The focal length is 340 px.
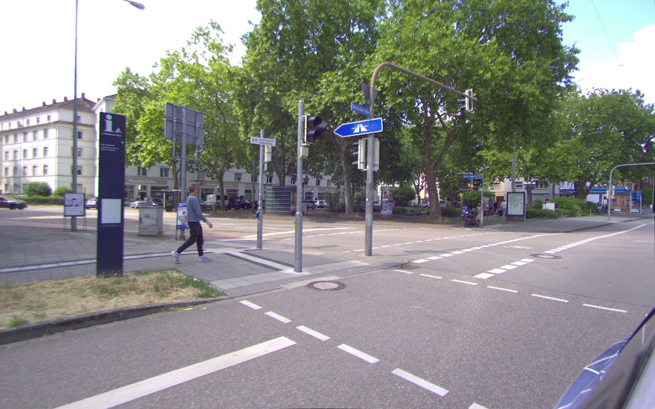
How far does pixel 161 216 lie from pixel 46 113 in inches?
2548

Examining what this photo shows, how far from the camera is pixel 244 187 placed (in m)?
69.8

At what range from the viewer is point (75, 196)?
58233mm

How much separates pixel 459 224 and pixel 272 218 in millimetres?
15743

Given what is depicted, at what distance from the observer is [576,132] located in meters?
52.3

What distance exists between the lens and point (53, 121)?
57.5 meters

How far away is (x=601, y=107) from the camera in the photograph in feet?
154

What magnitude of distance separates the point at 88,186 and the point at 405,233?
2477 inches

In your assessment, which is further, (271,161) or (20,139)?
(20,139)

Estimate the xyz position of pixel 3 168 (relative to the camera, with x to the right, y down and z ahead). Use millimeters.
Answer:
(-61924, -5967, 65681)

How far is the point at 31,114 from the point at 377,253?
250ft

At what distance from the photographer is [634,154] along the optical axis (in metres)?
48.5

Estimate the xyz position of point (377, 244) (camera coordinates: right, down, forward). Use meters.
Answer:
(1.92, 1.48, 11.94)

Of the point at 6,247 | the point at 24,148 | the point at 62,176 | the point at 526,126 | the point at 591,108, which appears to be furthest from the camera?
the point at 24,148

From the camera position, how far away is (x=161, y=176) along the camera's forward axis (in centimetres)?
6322

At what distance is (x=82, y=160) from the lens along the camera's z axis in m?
58.8

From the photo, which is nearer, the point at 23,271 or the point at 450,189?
the point at 23,271

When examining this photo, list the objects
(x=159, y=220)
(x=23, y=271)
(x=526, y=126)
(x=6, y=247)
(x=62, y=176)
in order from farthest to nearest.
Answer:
(x=62, y=176)
(x=526, y=126)
(x=159, y=220)
(x=6, y=247)
(x=23, y=271)

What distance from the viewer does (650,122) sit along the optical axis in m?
46.8

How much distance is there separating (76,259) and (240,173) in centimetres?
6311

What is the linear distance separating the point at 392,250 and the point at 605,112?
180 ft

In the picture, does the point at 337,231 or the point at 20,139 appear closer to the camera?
the point at 337,231

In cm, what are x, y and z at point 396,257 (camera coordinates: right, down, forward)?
(195, 145, 895)
